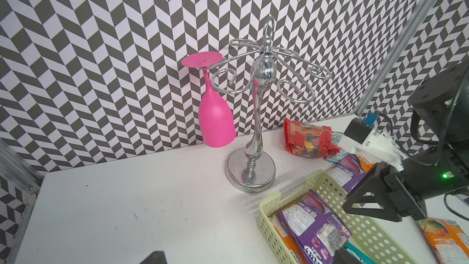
Were the purple candy bag at (317, 231) exchanged with an item placed at the very middle of the picture, in which direction, left or right, would the purple candy bag at (317, 231) be carried? -> left
Say someone nudges the pale-green basket at (370, 238) straight away from the middle of the picture. Would it slide right or left? -> right
